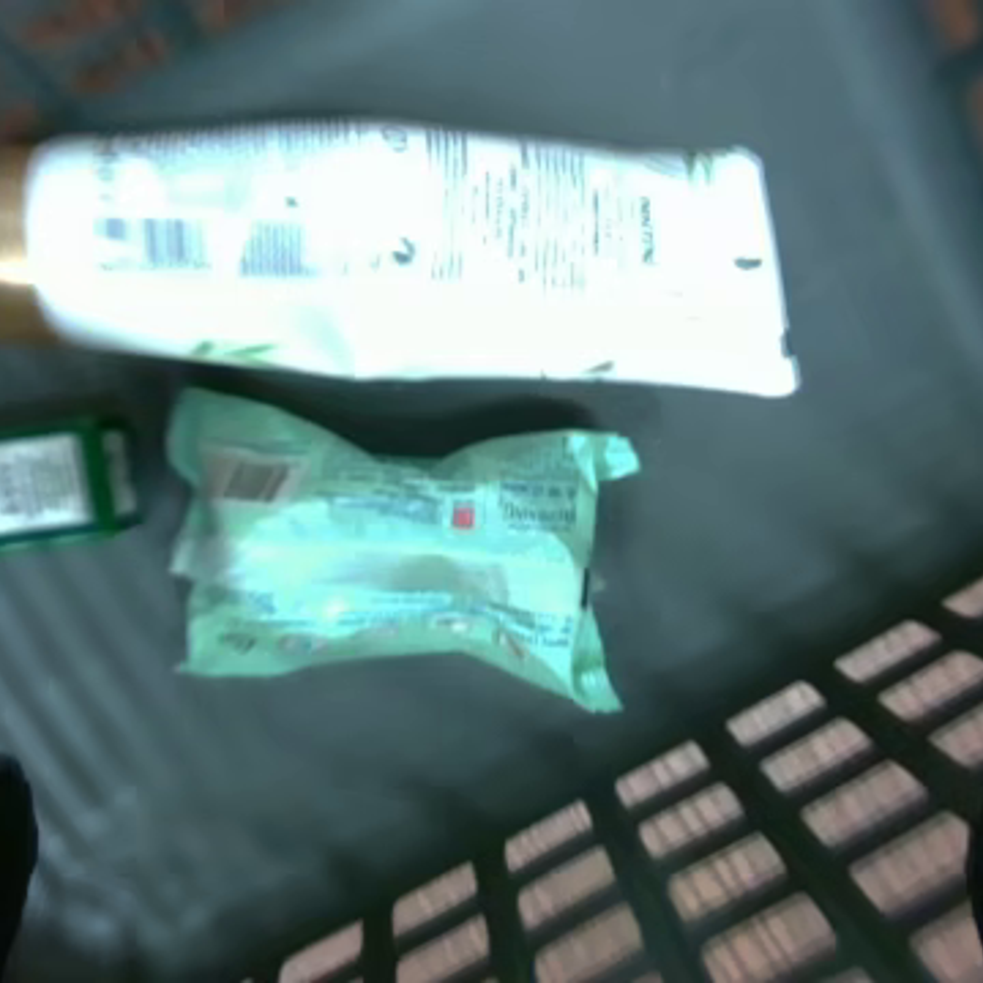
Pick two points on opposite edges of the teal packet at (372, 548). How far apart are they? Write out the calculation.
Real span ≈ 10.6 cm
Edge pixels: (180, 530), (585, 569)
Span in pixels = √((585 − 180)² + (569 − 530)²) = 407 px
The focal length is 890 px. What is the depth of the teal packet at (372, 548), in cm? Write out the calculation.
Distance from the camera = focal length × real span / span in pixels = 890 × 10.6 / 407 = 23.2 cm
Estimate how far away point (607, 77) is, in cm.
25.0
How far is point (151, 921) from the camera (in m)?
0.263
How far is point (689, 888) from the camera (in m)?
0.200
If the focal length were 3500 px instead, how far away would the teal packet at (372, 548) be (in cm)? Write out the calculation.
Distance from the camera = focal length × real span / span in pixels = 3500 × 10.6 / 407 = 91.2 cm
